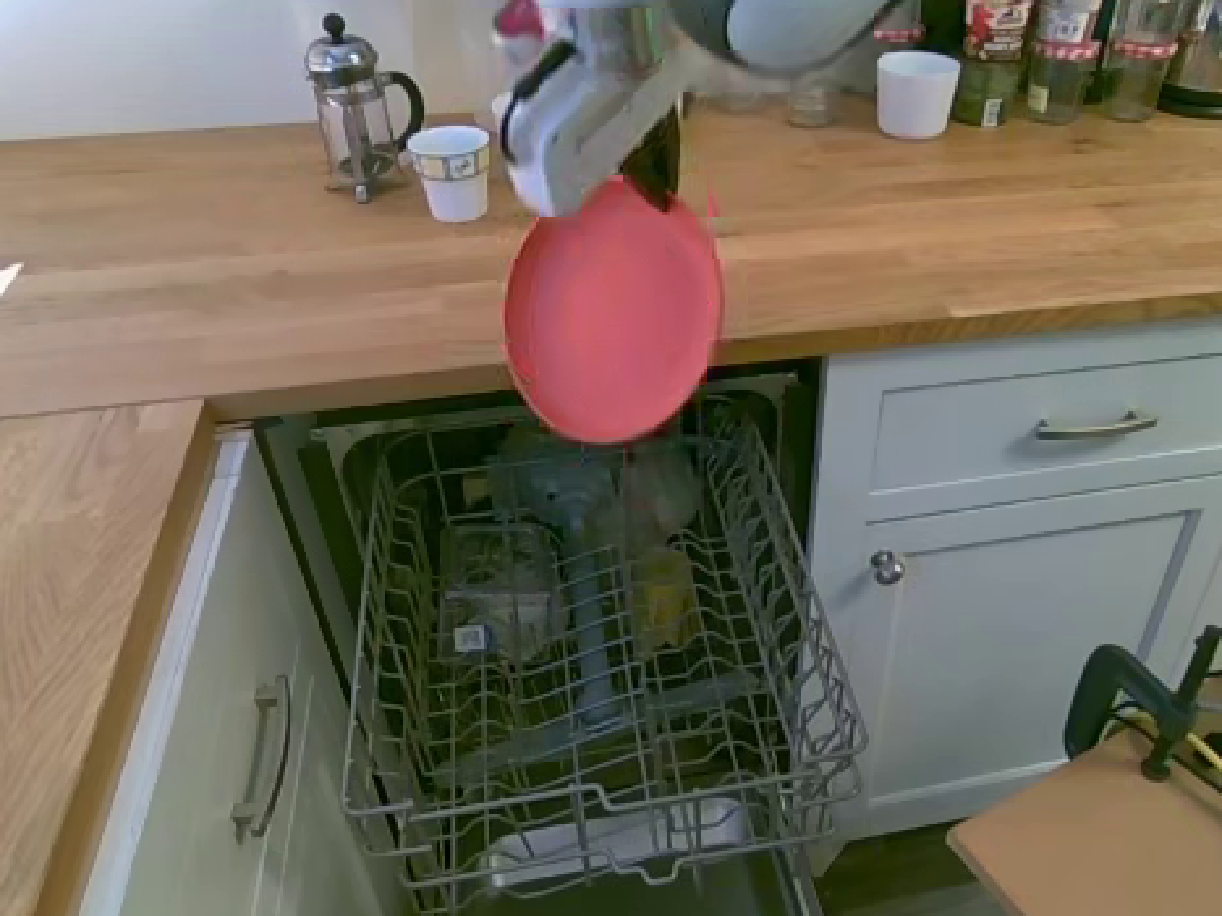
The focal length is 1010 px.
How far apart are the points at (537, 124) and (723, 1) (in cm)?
17.2
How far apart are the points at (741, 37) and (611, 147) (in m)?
0.195
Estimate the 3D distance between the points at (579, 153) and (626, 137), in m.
0.044
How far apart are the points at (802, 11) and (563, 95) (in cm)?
18.5
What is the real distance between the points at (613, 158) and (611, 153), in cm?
0.6
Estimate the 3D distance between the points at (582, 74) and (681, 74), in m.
0.090
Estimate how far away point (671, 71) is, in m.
0.639
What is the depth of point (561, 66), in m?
0.571
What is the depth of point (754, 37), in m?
0.451
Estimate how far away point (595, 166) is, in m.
0.629
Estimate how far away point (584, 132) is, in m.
0.606
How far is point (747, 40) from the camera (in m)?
0.453
